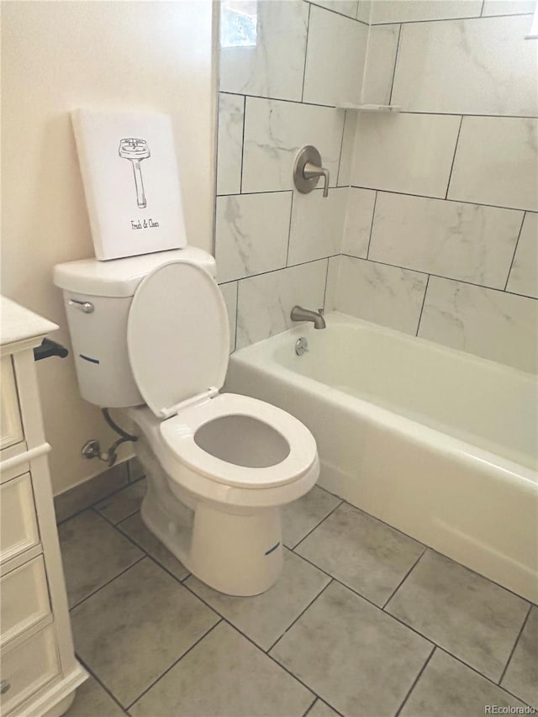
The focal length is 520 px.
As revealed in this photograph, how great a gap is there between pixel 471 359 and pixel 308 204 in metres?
0.92

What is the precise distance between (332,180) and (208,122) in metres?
0.71

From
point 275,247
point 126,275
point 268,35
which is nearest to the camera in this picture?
point 126,275

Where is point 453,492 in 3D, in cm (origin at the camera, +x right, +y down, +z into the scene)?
(57, 41, 158)

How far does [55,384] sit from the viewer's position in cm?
152

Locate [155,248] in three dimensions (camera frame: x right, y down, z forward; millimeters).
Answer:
(-331, -320, 1499)

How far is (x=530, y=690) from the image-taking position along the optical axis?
1287 millimetres

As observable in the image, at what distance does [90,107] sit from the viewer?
1.34 meters

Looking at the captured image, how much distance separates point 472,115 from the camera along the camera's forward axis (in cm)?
187

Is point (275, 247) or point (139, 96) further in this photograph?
point (275, 247)

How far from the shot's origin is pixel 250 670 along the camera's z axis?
128 centimetres

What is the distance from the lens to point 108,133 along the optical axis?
4.42 ft

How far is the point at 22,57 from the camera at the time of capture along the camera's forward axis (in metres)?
1.18

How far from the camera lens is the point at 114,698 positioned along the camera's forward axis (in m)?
1.20

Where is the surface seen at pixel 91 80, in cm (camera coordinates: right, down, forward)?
(-46, -71, 132)

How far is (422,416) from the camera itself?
7.37 ft

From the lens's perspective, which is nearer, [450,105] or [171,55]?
[171,55]

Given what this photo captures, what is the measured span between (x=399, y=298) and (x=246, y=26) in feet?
3.94

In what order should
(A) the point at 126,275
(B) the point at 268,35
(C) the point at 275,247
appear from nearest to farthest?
1. (A) the point at 126,275
2. (B) the point at 268,35
3. (C) the point at 275,247

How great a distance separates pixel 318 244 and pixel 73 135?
3.80 feet

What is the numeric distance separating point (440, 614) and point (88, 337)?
1.25 meters

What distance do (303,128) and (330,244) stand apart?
1.76 feet

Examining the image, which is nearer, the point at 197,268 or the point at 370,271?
the point at 197,268
